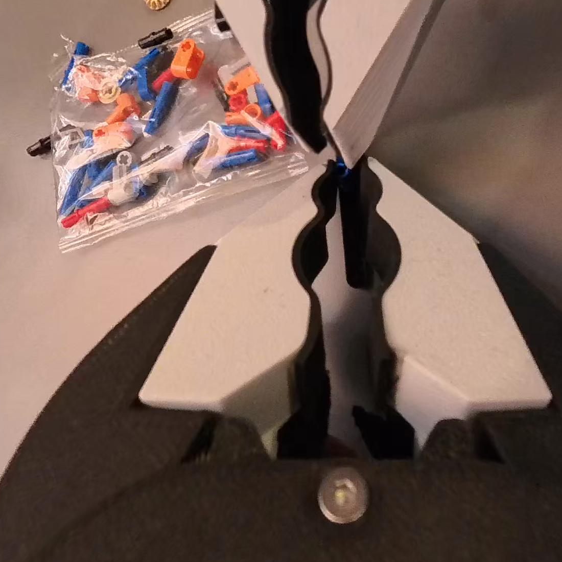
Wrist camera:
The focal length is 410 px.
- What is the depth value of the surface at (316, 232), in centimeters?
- about 10.2 cm
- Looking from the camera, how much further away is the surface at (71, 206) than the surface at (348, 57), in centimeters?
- about 10.4 cm
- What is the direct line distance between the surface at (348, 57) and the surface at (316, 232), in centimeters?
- about 4.2 cm
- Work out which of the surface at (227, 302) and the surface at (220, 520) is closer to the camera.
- the surface at (220, 520)
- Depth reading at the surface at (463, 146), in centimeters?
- about 13.1 cm
